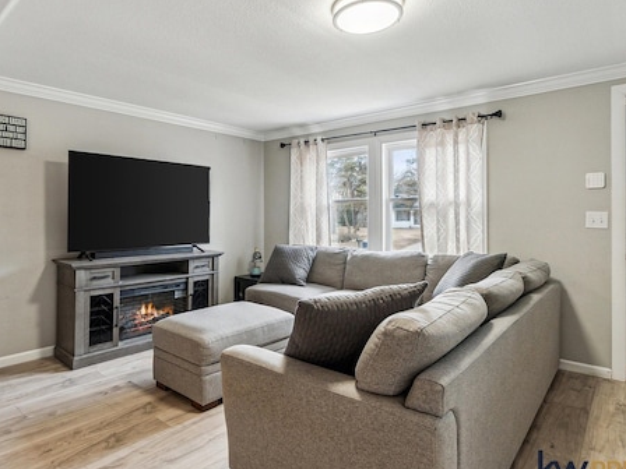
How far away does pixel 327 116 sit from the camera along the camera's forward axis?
4.55 metres

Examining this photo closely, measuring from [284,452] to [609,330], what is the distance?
2.92m

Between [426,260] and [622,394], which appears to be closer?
[622,394]

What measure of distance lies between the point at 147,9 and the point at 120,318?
2.57 m

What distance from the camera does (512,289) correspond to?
7.43 ft

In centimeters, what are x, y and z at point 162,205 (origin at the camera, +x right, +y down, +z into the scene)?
(-152, -29, 391)

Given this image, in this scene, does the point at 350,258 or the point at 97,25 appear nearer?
the point at 97,25

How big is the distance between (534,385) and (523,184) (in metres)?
1.80

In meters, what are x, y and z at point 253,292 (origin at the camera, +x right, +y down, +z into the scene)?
(-0.62, 0.58, 4.08)

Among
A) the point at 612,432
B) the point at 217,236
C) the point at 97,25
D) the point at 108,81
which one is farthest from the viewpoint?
the point at 217,236

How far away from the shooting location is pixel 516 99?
12.0 ft

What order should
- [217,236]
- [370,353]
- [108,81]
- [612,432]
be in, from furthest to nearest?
[217,236] → [108,81] → [612,432] → [370,353]

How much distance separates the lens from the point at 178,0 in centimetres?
196

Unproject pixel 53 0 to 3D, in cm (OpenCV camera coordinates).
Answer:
(-133, -121, 189)

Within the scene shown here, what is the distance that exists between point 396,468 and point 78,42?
9.29 feet

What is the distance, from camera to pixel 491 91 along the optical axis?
12.1 feet

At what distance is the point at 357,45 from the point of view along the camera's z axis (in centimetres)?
264

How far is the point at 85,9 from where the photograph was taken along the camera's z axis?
1.98 meters

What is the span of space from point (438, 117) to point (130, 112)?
3.04 metres

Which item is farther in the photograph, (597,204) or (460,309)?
(597,204)

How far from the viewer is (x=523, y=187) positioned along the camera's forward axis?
12.1 ft

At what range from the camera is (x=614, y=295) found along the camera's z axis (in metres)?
3.36

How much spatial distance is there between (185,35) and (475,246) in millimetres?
3011
